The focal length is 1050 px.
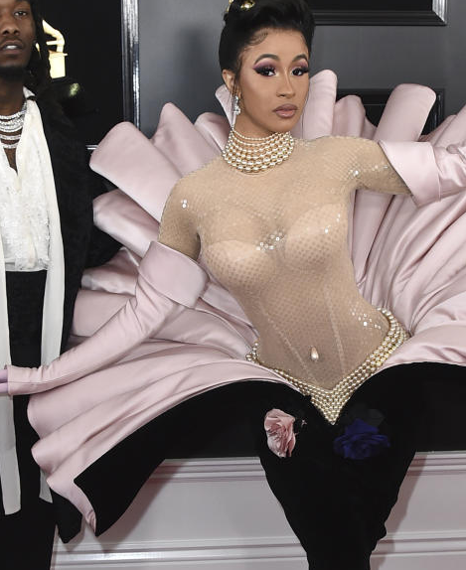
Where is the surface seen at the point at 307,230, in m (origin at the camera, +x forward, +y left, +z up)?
(2.10, -0.15, 0.11)

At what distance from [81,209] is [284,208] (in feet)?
1.83

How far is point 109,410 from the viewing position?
2.17 metres

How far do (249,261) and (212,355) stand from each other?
0.80ft

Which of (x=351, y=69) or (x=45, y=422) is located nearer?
(x=45, y=422)

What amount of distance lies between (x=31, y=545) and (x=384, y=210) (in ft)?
3.87

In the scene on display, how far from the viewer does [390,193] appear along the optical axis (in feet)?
7.29

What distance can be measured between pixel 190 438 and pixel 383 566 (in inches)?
28.4

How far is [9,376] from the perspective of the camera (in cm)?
216

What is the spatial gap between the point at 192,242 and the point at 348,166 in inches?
14.4

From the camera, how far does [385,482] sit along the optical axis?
2.15 metres

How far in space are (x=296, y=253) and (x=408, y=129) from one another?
532 millimetres

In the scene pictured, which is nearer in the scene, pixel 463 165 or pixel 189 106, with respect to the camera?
pixel 463 165

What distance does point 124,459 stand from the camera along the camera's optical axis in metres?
2.12

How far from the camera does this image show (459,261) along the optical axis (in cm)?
225

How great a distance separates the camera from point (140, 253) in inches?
95.5

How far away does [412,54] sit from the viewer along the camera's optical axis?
3.05 metres

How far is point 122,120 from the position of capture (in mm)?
3029

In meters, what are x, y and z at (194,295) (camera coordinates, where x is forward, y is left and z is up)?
(2.28, 0.08, -0.02)

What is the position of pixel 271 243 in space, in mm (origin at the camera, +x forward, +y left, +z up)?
(2129, -79, 83)
